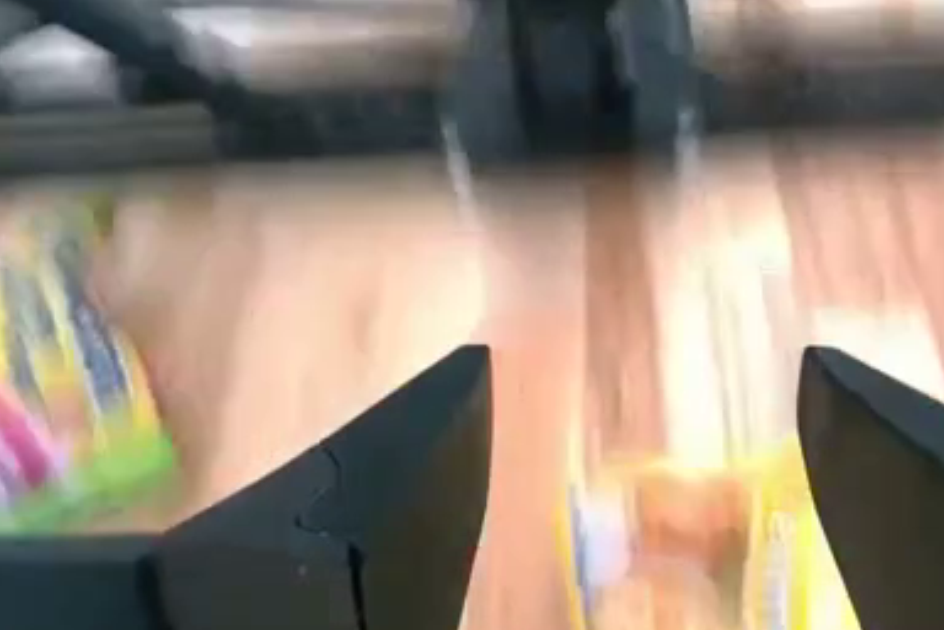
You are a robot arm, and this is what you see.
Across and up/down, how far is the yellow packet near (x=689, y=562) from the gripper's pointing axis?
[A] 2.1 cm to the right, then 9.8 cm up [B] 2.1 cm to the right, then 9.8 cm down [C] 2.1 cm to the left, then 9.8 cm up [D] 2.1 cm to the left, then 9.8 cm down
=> B
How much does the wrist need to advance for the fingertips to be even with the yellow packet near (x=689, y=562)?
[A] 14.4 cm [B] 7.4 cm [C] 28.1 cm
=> B
